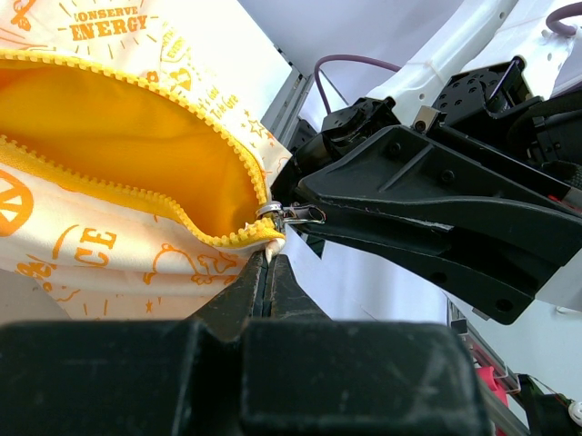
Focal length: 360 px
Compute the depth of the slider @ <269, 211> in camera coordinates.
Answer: Approx. 14.5 cm.
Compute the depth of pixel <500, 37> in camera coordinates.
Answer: Approx. 32.0 cm.
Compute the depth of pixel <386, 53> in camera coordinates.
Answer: Approx. 64.7 cm.
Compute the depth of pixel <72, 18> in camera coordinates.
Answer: Approx. 25.8 cm.
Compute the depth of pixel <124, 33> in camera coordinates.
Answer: Approx. 28.6 cm.
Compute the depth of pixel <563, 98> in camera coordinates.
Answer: Approx. 22.5 cm.
